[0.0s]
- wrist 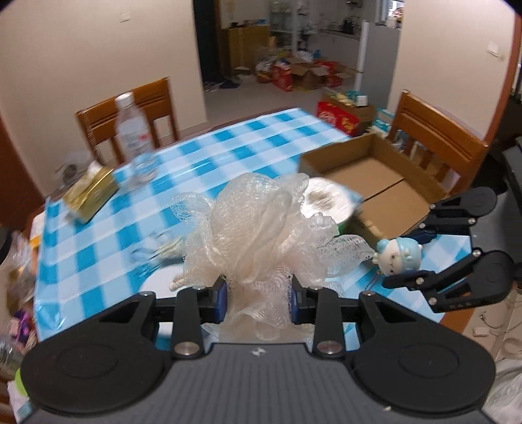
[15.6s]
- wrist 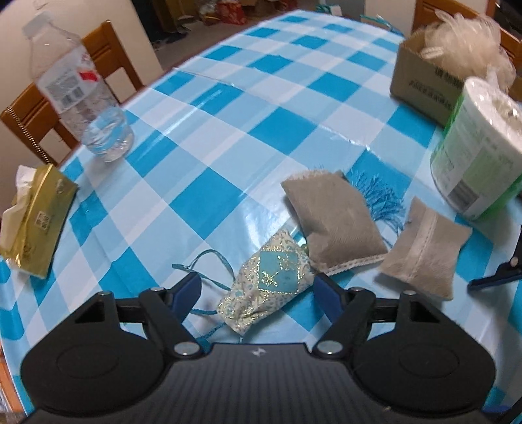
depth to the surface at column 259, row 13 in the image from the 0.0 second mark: 10 ft.
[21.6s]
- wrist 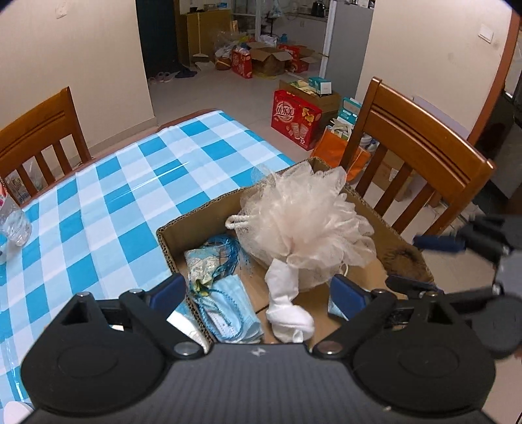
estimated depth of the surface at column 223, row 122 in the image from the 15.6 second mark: 1 ft.
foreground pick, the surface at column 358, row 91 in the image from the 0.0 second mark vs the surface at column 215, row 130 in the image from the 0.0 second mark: The surface at column 215, row 130 in the image from the 0.0 second mark.
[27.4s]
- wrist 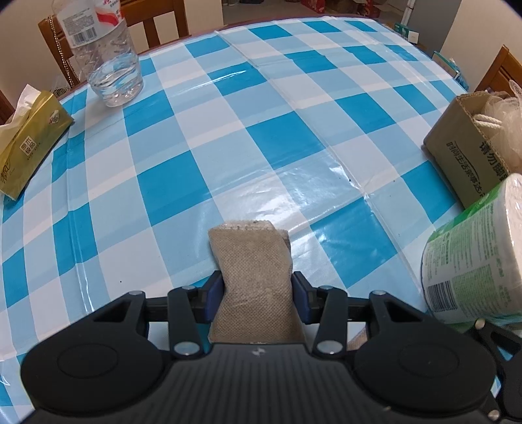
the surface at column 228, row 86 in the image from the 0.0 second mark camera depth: 10 ft.
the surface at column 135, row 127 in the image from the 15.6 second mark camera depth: 1 ft.
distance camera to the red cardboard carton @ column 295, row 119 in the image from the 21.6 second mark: 5 ft.
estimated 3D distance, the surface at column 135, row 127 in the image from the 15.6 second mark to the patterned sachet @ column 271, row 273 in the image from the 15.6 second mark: 1 ft.
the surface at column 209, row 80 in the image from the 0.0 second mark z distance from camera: 11 ft.
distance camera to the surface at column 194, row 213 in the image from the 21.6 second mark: 1 ft.
